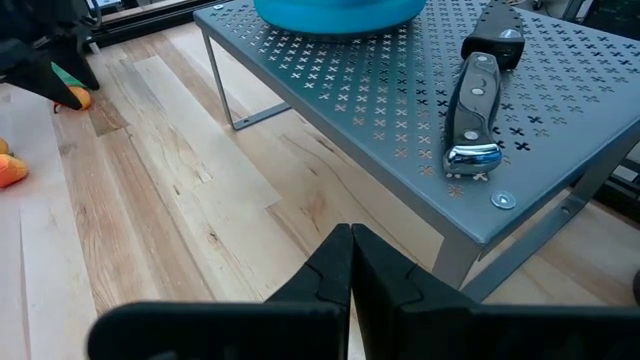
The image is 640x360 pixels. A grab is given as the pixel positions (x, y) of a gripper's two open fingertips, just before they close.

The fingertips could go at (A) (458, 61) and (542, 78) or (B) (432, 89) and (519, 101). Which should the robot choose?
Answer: B

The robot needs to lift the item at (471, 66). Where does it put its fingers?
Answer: [[416, 104], [532, 115]]

